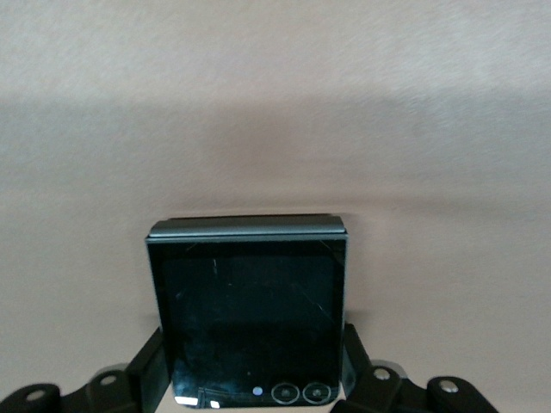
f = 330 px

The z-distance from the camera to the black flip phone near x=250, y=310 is 124 mm.
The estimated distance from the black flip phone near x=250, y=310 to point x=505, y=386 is 132 mm.
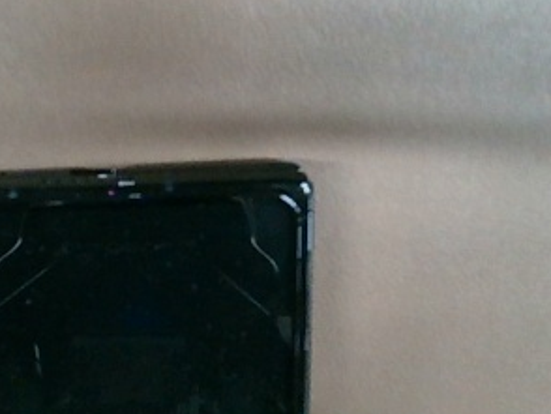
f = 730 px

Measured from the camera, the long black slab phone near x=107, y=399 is 120 mm away.
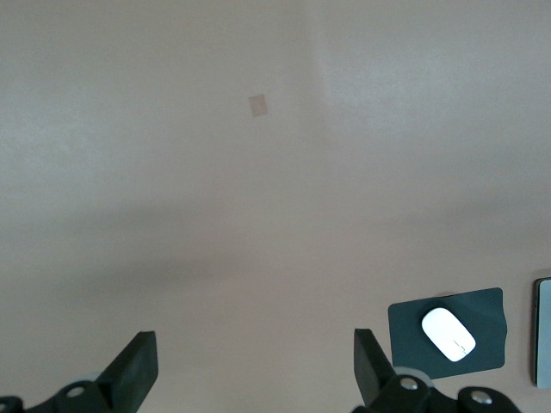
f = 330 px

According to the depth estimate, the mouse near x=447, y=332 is 566 mm from the camera.
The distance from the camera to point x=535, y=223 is 557 mm.
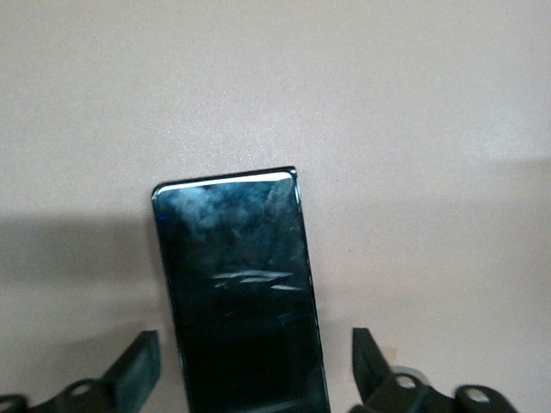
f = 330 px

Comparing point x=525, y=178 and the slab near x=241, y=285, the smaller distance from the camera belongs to the slab near x=241, y=285.
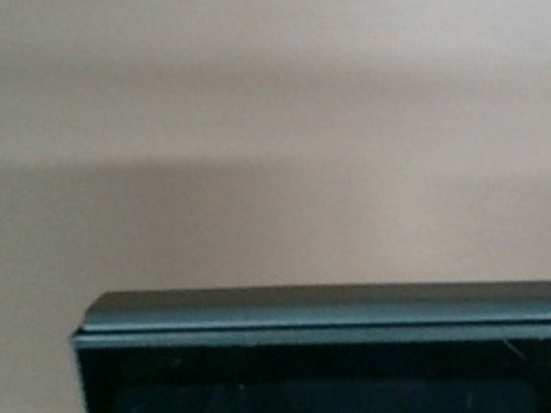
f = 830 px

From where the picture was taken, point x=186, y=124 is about 243 mm away.
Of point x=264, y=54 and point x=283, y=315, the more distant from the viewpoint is point x=264, y=54.
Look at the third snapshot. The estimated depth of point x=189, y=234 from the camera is 530 mm.
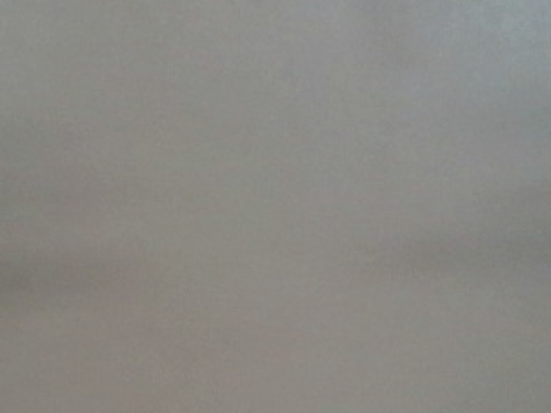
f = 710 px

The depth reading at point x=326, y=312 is 532 mm.
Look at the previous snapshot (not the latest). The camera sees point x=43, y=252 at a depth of 256 mm.
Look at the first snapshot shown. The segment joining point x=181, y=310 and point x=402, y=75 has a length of 117 mm.
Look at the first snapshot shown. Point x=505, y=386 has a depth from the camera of 158 mm.
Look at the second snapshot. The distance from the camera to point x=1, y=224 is 109 mm.
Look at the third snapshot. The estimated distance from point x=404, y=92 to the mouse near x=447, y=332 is 405 mm.
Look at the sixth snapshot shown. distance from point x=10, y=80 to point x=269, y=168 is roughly 187 mm
